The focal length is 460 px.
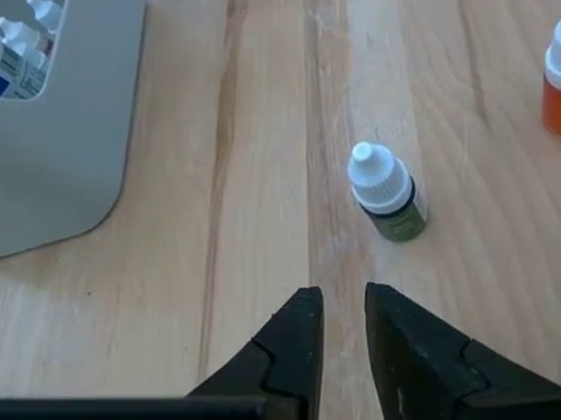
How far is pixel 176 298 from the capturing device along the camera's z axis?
18.8cm

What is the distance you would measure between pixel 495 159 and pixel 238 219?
0.101 metres

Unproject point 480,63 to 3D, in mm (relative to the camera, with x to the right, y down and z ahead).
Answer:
(75, -55, 169)

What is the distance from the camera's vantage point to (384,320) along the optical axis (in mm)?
86

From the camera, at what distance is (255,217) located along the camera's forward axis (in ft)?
0.614

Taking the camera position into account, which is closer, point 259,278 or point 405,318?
point 405,318

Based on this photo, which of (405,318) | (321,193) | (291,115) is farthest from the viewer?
(291,115)

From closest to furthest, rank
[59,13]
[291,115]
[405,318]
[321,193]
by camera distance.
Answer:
[405,318] → [321,193] → [291,115] → [59,13]

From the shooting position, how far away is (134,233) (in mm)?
217

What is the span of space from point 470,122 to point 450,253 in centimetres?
5.0

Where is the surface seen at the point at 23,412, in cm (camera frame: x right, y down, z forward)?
(-2.0, 1.6, 3.6)

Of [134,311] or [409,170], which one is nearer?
[409,170]

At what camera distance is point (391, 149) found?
0.561ft

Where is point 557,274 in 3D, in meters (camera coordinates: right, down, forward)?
(0.080, 0.019, 0.127)

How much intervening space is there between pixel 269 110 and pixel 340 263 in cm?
8.6

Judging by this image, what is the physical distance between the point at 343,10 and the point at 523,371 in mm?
193

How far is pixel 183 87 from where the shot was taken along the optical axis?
0.812ft

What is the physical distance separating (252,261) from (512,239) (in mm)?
93

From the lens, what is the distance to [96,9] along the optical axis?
245mm

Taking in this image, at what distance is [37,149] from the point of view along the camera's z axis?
0.191 m

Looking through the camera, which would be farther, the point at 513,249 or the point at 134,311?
the point at 134,311

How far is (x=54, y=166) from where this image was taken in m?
0.199

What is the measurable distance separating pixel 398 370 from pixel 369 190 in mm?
60
